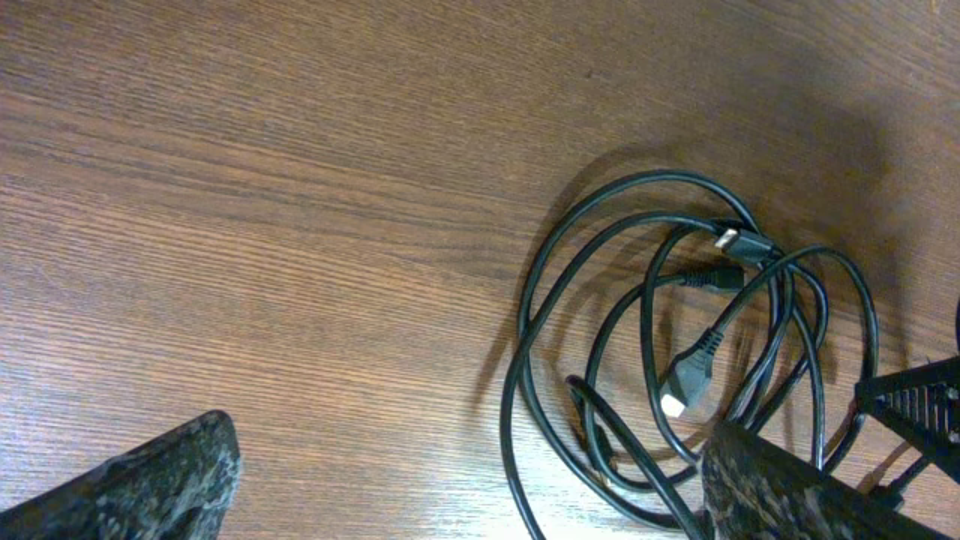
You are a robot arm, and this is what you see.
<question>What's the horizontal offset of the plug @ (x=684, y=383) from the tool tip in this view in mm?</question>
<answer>111mm to the right</answer>
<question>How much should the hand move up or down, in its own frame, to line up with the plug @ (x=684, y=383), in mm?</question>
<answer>98mm down</answer>
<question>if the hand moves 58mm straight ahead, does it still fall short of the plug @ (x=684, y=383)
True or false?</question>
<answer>True</answer>
